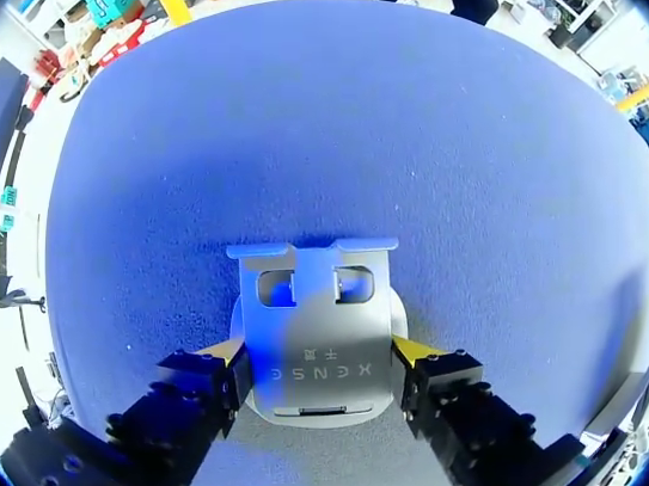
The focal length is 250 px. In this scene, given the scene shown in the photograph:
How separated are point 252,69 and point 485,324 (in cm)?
19.6

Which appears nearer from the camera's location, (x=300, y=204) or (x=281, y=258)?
(x=281, y=258)

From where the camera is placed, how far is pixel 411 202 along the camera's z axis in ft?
0.38

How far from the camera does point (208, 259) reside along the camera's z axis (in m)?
0.11

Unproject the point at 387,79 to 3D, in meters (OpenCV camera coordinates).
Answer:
(0.037, -0.096, 0.122)

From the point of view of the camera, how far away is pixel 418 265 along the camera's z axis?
0.11 metres

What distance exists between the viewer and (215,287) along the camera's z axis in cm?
10.8

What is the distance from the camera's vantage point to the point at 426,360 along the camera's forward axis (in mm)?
74

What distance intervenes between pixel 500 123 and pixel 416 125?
0.07 meters

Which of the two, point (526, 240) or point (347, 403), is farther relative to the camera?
point (526, 240)

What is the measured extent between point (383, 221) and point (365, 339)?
0.05 metres

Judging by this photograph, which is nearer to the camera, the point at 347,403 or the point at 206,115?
the point at 347,403

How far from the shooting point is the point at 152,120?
0.380ft

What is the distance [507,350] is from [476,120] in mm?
140

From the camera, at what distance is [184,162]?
0.373 ft

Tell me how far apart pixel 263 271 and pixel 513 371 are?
0.16 meters

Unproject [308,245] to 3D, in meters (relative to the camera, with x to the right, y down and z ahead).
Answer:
(-0.007, 0.001, 0.112)

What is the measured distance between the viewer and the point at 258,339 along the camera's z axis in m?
0.09

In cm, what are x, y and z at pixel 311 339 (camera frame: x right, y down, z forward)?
(-0.5, 3.7, 9.1)

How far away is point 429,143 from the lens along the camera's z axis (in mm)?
119

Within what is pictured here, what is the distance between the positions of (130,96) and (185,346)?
17.4cm
